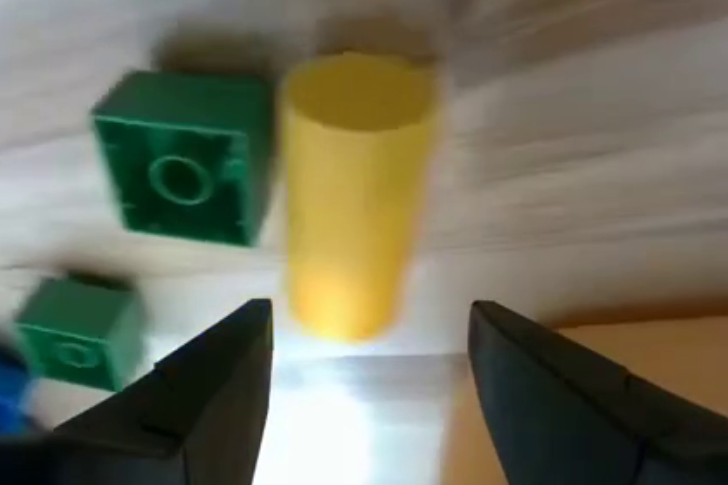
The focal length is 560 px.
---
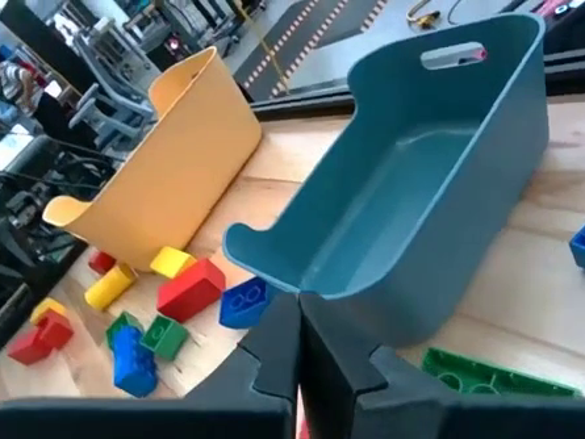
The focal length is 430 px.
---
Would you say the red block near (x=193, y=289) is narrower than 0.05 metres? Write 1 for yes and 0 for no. 1
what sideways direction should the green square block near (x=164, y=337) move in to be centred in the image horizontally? right
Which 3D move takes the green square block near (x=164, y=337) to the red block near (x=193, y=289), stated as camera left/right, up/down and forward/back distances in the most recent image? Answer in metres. right: 0.024, then up: 0.040, then forward: 0.012
